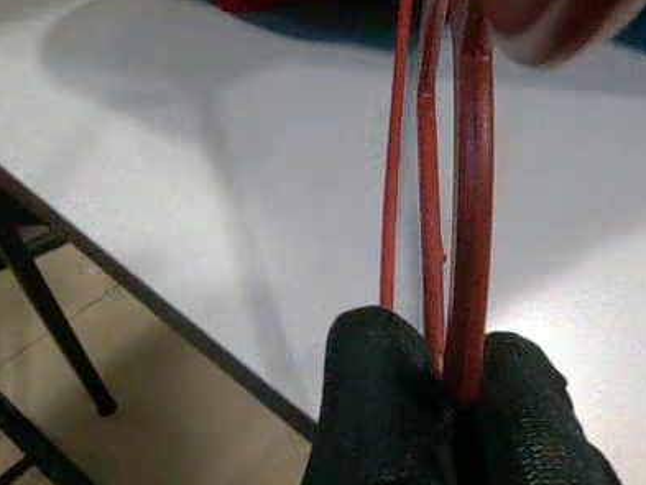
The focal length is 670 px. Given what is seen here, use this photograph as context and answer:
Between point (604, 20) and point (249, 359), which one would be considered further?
point (249, 359)

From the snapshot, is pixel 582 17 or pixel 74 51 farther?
pixel 74 51

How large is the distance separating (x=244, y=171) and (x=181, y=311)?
6.4 cm

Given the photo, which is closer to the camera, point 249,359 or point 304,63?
point 249,359

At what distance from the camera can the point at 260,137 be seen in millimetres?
258

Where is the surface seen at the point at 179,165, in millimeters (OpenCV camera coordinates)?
(-51, -27, 249)

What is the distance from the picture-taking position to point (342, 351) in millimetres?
78

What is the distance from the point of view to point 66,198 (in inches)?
9.43

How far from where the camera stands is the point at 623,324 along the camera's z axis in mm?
193

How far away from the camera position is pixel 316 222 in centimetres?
22.7

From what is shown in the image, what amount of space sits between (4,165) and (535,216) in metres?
0.189

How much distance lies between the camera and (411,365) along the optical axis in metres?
0.073

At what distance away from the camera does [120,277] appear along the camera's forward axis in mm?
221

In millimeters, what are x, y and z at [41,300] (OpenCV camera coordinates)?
(-334, 71, 828)

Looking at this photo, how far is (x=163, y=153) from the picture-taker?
25.4cm

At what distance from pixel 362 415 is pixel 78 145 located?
0.220 m

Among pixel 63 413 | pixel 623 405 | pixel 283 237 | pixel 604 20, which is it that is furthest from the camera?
pixel 63 413

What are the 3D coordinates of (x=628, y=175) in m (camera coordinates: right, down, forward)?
(0.114, -0.025, 0.240)

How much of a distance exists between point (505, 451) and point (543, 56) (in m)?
0.038

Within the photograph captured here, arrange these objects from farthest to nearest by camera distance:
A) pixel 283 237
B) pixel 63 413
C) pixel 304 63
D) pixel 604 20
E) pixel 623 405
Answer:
1. pixel 63 413
2. pixel 304 63
3. pixel 283 237
4. pixel 623 405
5. pixel 604 20

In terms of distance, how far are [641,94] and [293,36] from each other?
153 mm

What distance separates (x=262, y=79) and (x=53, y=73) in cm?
8.6

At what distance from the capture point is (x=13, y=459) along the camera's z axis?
950mm
